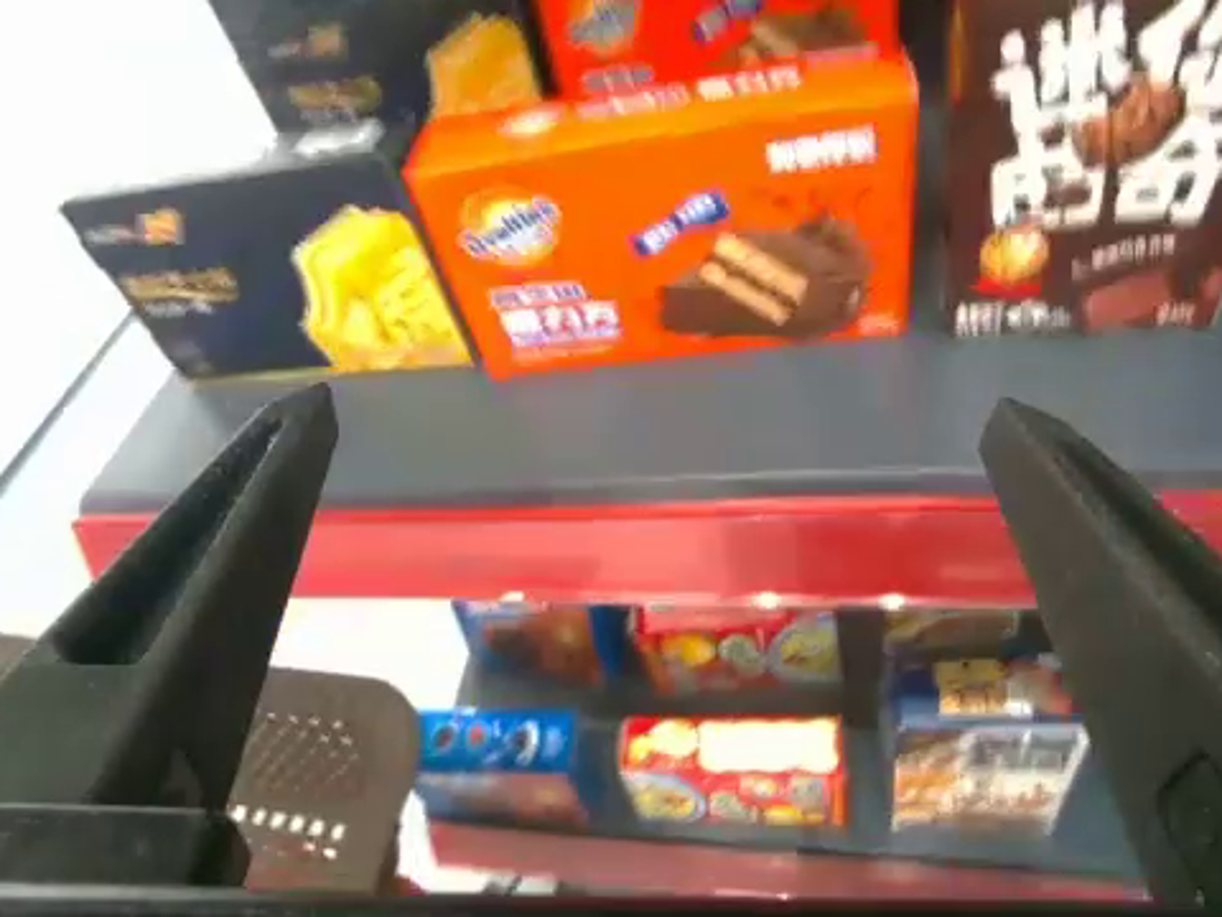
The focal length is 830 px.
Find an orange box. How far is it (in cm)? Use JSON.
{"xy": [670, 220], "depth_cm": 29.6}
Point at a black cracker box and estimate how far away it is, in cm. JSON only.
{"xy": [1121, 100], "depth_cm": 24.0}
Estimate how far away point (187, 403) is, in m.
0.413
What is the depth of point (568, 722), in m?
0.602
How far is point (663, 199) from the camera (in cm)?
29.0
